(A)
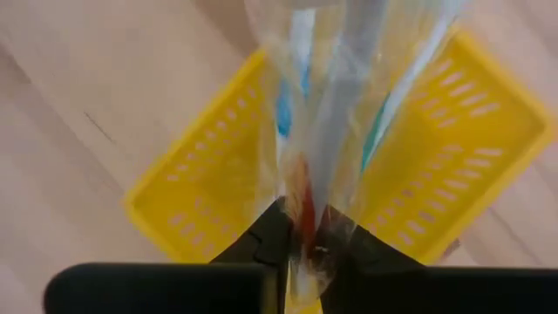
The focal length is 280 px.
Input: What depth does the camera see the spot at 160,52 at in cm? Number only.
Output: 17.9
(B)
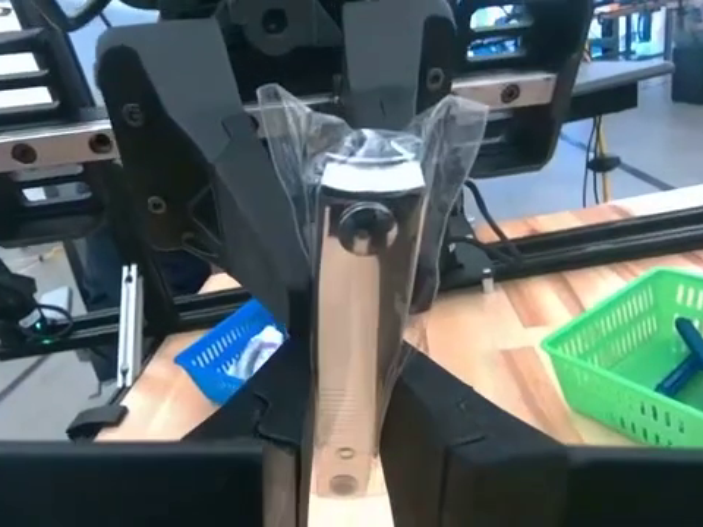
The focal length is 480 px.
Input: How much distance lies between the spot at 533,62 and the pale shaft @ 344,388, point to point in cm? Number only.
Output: 12.9
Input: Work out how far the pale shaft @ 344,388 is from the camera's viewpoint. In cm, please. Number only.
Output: 8.1
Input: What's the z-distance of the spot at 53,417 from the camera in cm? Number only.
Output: 174.4
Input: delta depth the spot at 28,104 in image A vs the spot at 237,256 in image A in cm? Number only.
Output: 12.1
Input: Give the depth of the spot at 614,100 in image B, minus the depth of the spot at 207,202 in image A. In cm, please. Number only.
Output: 68.5
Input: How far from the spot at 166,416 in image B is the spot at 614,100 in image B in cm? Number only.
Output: 85.2
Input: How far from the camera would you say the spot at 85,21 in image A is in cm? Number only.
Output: 18.1
